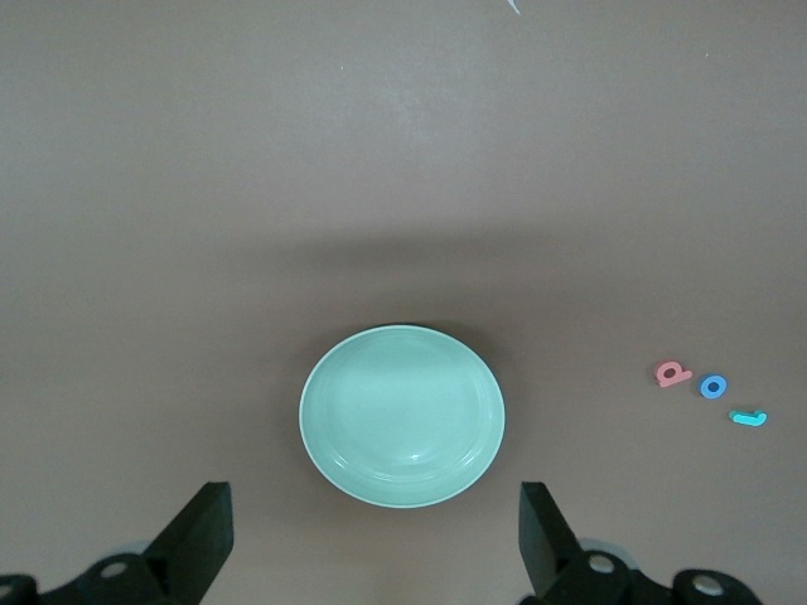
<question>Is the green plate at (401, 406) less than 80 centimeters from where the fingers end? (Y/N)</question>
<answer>Y</answer>
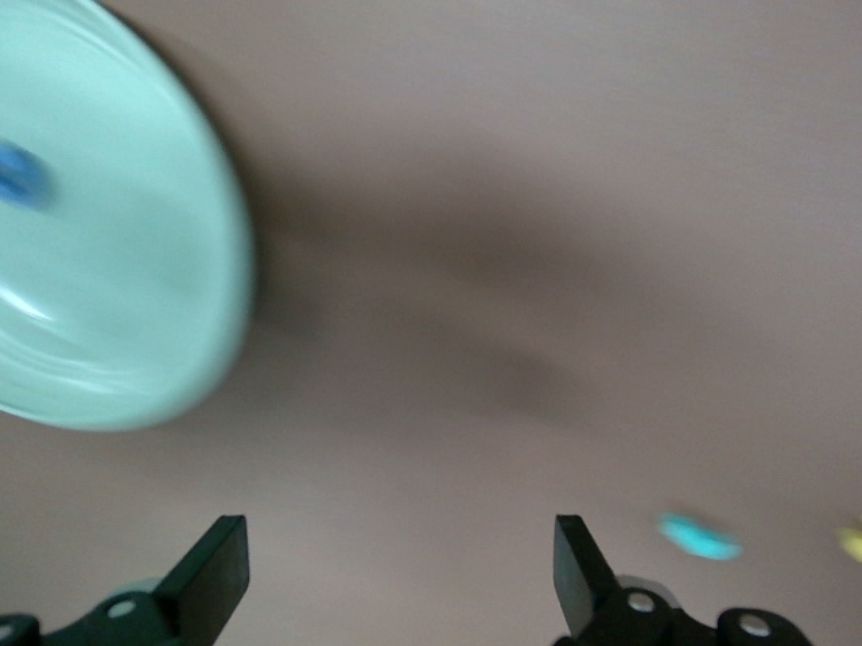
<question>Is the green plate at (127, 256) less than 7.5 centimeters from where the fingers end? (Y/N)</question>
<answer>N</answer>
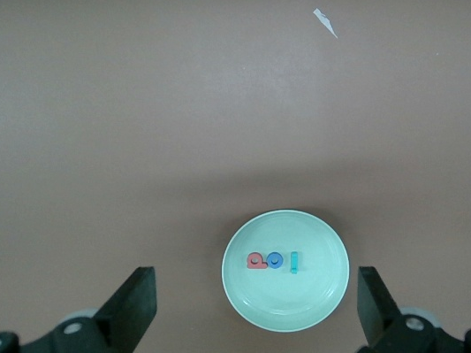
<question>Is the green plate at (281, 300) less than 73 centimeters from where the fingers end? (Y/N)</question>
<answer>Y</answer>
